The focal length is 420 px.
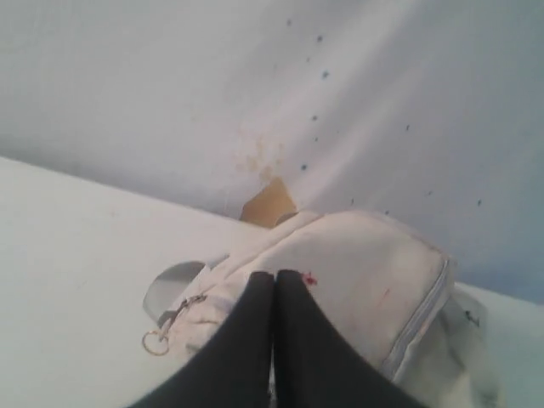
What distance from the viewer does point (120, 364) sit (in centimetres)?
47.4

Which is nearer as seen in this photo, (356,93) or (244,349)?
(244,349)

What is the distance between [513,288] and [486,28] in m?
0.531

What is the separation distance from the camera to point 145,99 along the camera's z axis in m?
0.796

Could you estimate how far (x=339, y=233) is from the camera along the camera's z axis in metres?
0.570

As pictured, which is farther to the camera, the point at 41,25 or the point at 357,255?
the point at 41,25

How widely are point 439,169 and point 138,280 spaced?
0.559 m

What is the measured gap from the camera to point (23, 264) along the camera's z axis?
1.903 feet

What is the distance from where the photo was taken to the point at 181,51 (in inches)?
29.59

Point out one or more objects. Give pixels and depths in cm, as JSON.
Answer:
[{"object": "bag", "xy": [357, 272], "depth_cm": 52.2}]

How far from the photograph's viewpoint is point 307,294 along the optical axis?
0.100m

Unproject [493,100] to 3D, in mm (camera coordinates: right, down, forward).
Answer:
(379, -144, 720)

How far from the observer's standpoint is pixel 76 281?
1.885 ft

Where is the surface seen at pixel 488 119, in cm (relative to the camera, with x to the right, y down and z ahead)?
(37.8, -11.5, 73.4)

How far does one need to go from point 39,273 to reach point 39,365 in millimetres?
158

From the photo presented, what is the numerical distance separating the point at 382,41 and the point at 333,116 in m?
0.150

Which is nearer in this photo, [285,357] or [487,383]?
[285,357]

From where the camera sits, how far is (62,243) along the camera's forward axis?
2.108ft
